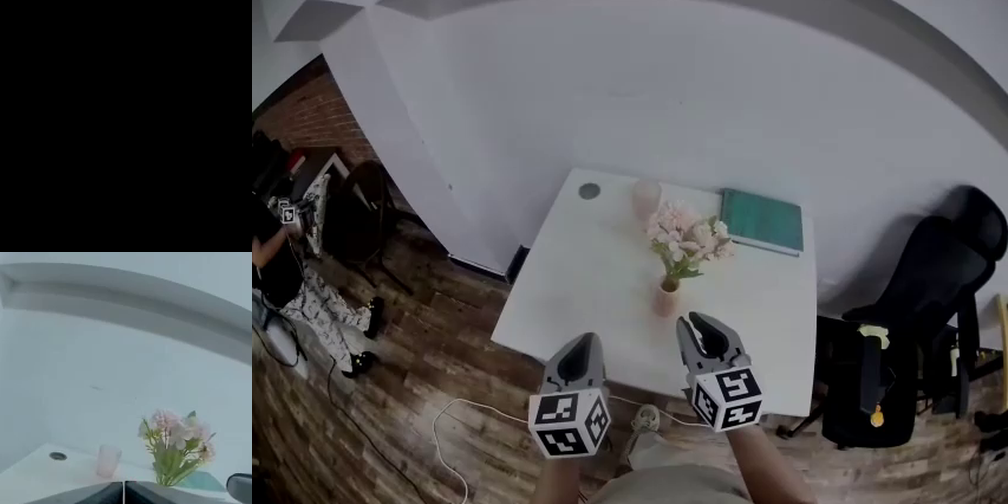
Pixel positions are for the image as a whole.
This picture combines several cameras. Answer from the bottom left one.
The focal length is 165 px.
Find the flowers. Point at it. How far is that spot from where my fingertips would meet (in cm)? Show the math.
Where the fingertips would meet: pixel (131, 473), depth ≈ 11.0 cm
Flowers: pixel (177, 438), depth ≈ 26.4 cm
Ahead = object depth - fingertip depth = 26.4 - 11.0 = 15.4 cm
Right of the fingertips ≈ 8.8 cm
Down from the fingertips ≈ 1.6 cm
Total distance = √(ahead² + right² + down²) = √(15.4² + 8.8² + 1.6²) = 17.8 cm
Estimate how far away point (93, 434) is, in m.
0.687
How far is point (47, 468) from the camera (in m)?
0.488
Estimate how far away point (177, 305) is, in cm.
65.0
